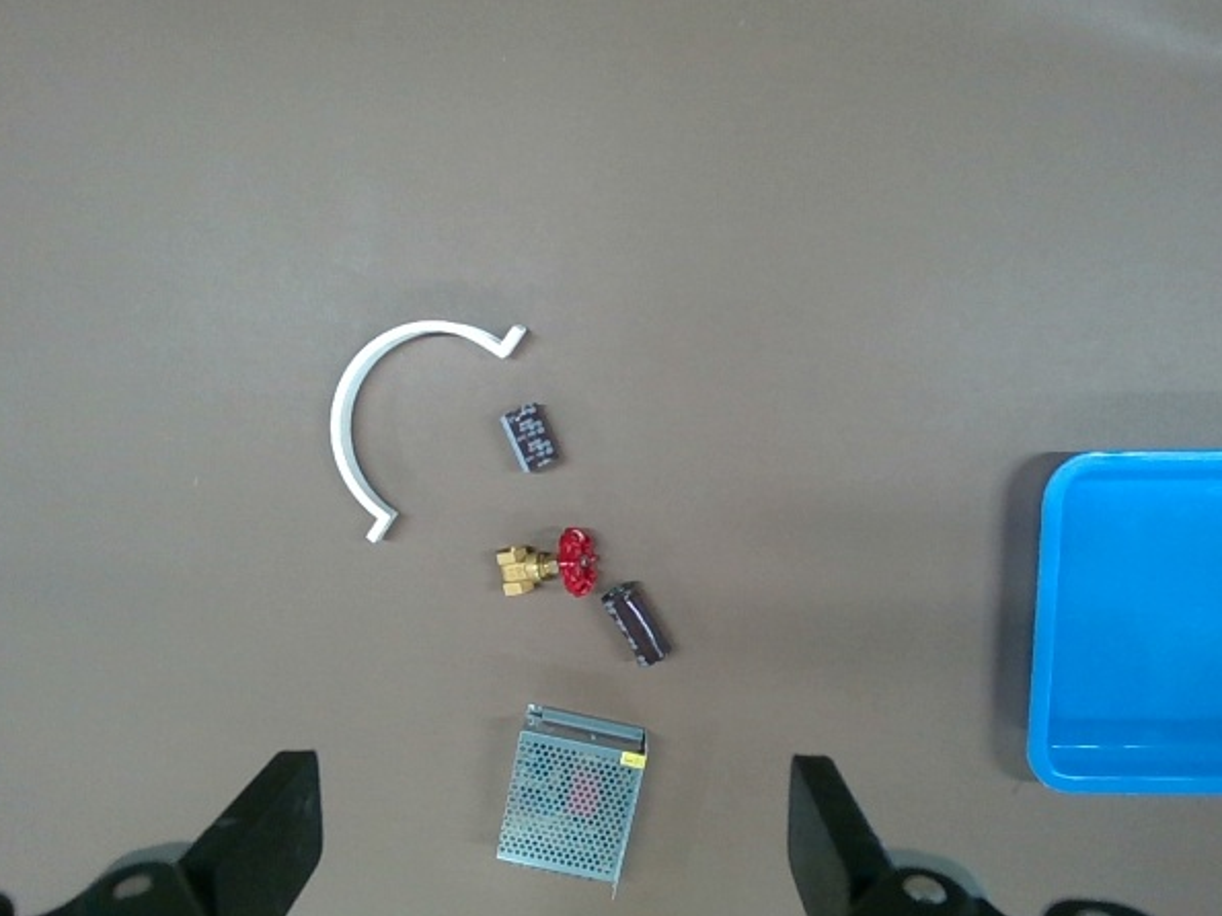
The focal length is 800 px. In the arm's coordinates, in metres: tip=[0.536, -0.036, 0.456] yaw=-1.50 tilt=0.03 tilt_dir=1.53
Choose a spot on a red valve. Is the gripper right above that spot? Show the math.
Red valve: pixel (578, 559)
Spot straight below the gripper: (608, 526)
Offset right in the image ~ -0.021 m
Offset up in the image ~ -0.019 m
Image right, in the arm's axes = (cos(yaw), sin(yaw)) = (cos(-1.50), sin(-1.50)) = (0.071, -0.997)
Image up, in the arm's axes = (-sin(yaw), cos(yaw)) = (0.997, 0.071)
Move = offset right * image right + offset up * image up = -0.021 * (0.071, -0.997) + (-0.019) * (0.997, 0.071) = (-0.020, 0.020) m
Target = tip + move = (0.536, -0.036) + (-0.020, 0.020) = (0.516, -0.016) m
Length of the move = sqrt((-0.020)**2 + 0.020**2) = 0.028 m
Lined up (within 0.02 m)? 0.028 >= 0.02, so no
